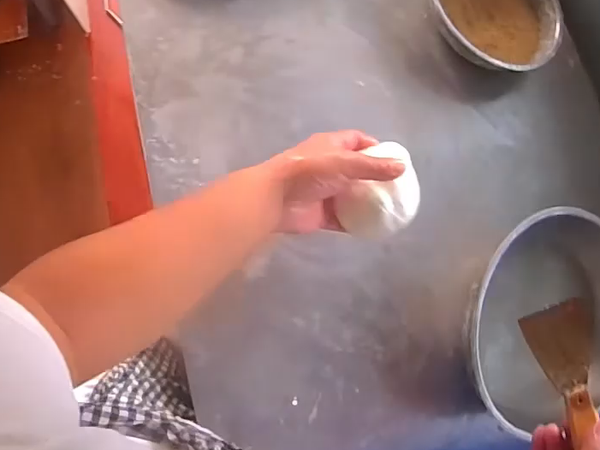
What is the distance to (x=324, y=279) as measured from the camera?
2.081ft

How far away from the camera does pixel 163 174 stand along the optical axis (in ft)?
2.035

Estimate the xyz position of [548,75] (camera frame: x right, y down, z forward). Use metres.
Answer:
(0.406, -0.216, 0.750)

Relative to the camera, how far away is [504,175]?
0.713 meters

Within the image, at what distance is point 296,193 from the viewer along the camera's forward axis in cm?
45.1

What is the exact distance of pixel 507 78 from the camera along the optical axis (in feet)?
2.383

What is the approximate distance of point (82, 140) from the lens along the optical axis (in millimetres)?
1376

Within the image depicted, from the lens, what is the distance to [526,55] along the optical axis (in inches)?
28.08

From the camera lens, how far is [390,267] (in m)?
0.654

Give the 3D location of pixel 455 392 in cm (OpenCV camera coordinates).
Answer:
(21.3, 22.2, 65.7)

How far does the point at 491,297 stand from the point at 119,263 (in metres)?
0.447

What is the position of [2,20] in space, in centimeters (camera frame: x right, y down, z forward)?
(-79.0, -54.9, 117.8)

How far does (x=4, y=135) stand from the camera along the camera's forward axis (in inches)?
52.92
